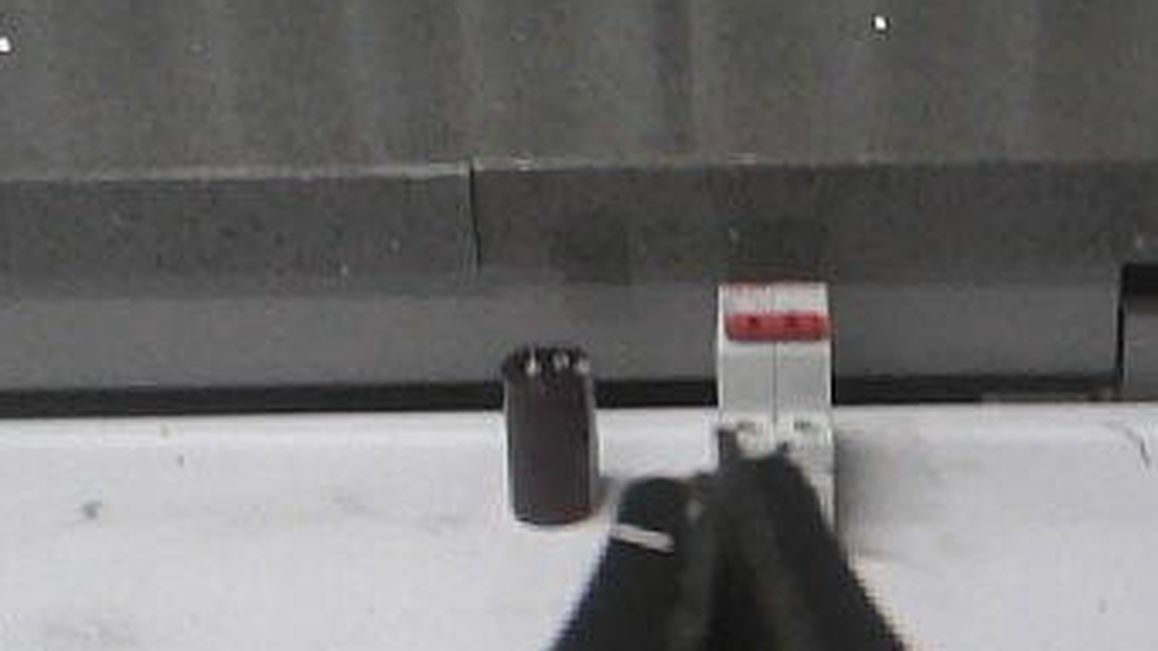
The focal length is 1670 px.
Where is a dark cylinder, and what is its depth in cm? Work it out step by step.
Location: (546, 380)
Edge pixels: (545, 349), (557, 523)
Size in the image = √((557 − 545)² + (523 − 349)²) = 174 px
Real size ≈ 5.7 cm
Depth = focal length × real size / size in the image = 1670 × 5.7 / 174 = 54.7 cm
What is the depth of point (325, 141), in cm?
61.6
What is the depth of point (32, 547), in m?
0.544
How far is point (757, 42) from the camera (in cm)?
71.5
